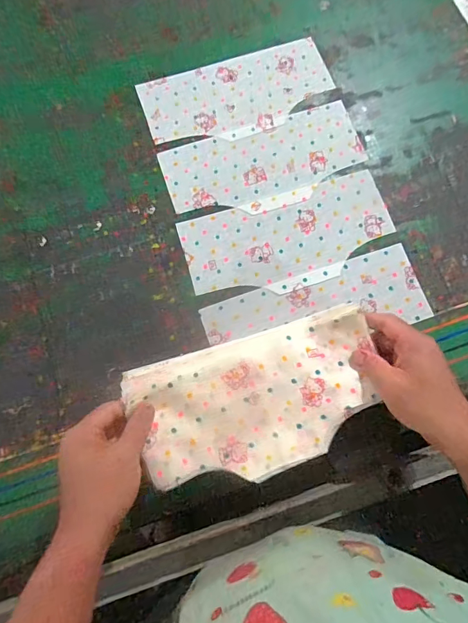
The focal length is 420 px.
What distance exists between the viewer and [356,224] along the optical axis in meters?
0.582

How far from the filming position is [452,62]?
65.5 cm

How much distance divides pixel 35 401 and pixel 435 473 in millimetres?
486

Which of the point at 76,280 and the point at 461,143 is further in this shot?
the point at 461,143

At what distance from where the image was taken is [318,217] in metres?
0.585

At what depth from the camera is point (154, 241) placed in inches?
22.60

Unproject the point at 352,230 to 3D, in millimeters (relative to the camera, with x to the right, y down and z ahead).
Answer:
(162, -110, 580)

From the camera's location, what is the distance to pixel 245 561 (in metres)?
0.402

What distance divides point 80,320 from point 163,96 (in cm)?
36.1

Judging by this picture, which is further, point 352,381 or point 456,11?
point 456,11

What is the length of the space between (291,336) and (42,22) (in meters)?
0.645

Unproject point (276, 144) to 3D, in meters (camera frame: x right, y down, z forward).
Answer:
(0.062, -0.244, 0.616)

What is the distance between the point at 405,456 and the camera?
50.8 cm

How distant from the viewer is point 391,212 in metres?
0.587

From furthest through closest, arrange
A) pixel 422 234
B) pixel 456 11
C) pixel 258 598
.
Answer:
pixel 456 11 > pixel 422 234 > pixel 258 598

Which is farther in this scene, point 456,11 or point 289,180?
point 456,11

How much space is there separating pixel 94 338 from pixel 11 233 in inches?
7.67

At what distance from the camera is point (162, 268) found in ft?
1.849

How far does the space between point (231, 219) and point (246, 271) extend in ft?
0.260

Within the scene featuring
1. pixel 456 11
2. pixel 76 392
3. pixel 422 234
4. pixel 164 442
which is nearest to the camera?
pixel 164 442

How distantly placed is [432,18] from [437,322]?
50.5 cm

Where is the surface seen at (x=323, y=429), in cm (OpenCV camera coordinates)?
(9.9, 13.0, 46.9)

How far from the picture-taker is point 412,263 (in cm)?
56.7
